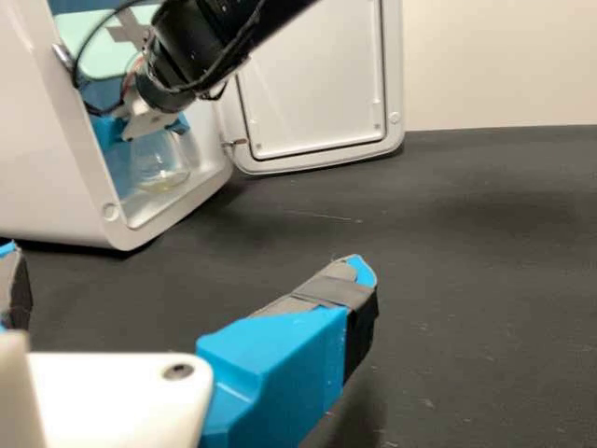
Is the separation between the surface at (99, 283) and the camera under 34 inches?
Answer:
Yes
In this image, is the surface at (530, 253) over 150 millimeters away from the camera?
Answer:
Yes
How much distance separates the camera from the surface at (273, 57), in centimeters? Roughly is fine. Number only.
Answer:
59
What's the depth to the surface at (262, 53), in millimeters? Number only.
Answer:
584
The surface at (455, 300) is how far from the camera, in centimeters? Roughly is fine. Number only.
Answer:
33
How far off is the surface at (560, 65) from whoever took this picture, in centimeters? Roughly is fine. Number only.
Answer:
64
